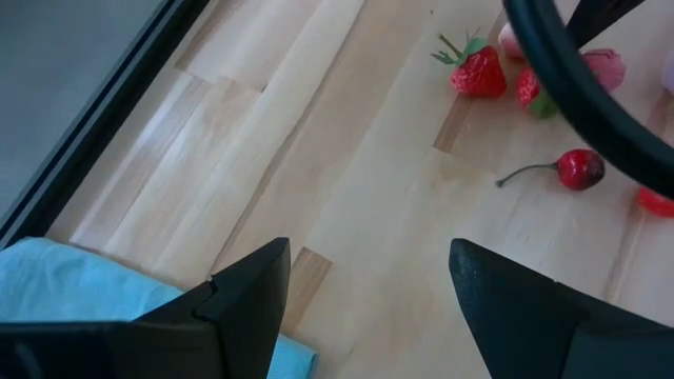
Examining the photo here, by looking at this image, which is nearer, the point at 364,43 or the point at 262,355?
the point at 262,355

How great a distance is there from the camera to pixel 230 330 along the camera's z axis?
63mm

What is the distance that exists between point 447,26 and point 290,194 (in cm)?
16.6

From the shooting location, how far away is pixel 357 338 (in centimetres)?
19.9

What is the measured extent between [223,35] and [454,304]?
0.270 metres

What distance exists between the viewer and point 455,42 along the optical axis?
0.242 meters

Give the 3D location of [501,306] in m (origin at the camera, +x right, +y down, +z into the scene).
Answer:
(0.037, 0.026, 0.078)

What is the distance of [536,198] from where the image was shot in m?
0.203

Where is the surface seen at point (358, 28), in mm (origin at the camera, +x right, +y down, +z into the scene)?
(14, -125, 260)

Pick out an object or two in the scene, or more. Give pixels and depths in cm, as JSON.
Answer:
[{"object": "teal cloth", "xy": [74, 290], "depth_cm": 23.1}]

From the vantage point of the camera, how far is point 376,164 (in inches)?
8.92

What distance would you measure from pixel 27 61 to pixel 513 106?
1715 mm

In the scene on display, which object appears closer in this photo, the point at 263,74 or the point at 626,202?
the point at 626,202

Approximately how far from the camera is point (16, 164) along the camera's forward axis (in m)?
1.105

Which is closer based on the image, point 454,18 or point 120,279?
point 120,279

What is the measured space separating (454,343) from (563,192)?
110 mm

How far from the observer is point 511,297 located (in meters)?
0.074

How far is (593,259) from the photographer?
0.618ft
